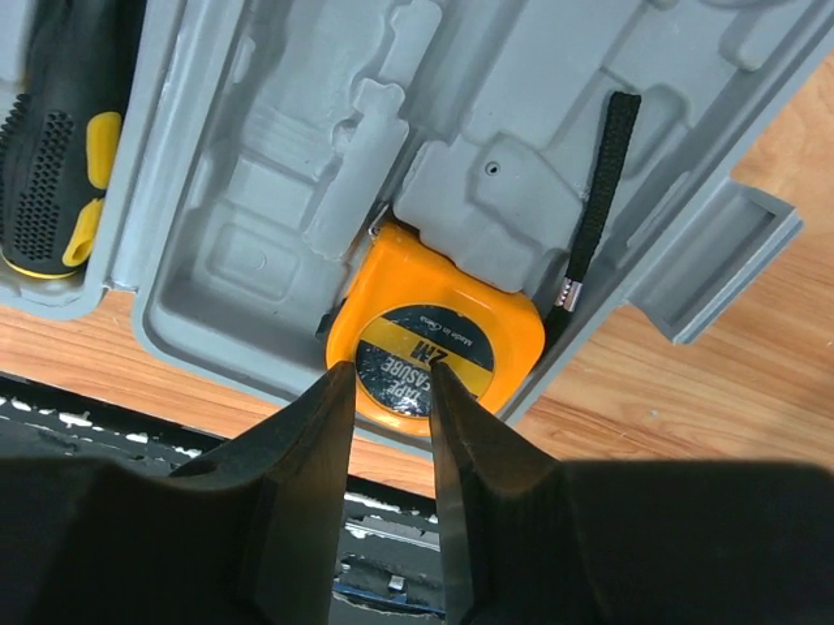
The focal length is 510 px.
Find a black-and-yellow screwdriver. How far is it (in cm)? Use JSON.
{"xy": [61, 129], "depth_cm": 11.1}
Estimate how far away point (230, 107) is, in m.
0.124
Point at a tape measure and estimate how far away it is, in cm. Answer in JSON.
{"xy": [415, 313], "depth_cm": 14.0}
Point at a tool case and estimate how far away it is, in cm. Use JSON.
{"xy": [279, 116], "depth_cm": 13.0}
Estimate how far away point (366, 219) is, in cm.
14.2
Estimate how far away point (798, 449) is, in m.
0.214
